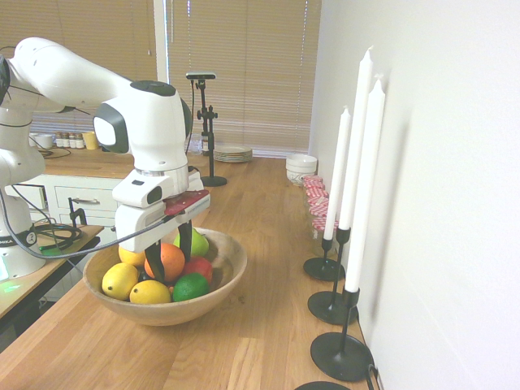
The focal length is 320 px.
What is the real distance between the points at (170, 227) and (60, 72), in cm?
37.2
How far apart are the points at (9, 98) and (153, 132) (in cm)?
46.2
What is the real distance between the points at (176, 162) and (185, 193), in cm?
9.0
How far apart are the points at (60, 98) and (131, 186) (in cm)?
30.6
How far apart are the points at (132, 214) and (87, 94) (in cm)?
33.1
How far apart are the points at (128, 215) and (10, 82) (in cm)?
47.5
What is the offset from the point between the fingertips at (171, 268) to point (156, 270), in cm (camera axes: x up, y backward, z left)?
0.9, 5.3, 1.3
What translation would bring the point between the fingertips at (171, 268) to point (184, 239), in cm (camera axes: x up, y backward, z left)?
5.7, -0.6, -2.3
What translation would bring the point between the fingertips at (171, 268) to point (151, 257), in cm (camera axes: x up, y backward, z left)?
3.4, 6.7, 1.7
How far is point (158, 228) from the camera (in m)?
0.536
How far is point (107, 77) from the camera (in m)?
0.648
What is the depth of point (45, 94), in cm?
63.2
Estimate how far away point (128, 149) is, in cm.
51.1
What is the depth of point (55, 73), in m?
0.606
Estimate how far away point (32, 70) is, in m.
0.615
